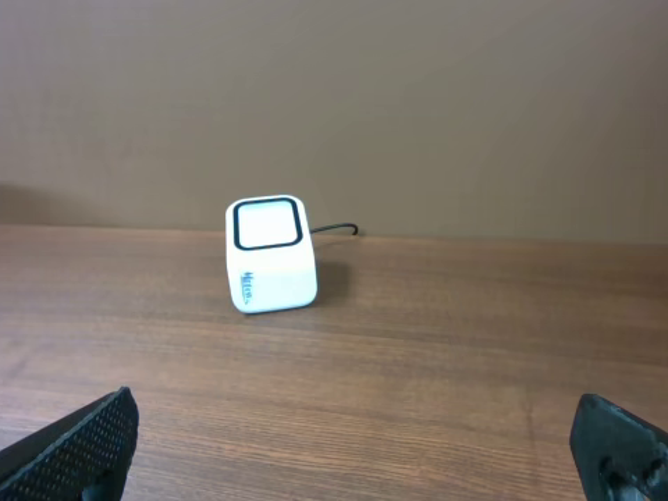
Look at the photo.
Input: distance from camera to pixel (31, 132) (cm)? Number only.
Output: 67.7
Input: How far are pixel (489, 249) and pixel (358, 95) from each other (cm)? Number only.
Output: 25.3
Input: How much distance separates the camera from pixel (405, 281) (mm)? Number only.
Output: 508
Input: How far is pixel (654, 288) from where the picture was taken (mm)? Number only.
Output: 460
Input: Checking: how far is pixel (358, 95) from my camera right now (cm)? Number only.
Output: 55.1
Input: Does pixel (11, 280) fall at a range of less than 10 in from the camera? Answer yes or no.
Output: No.
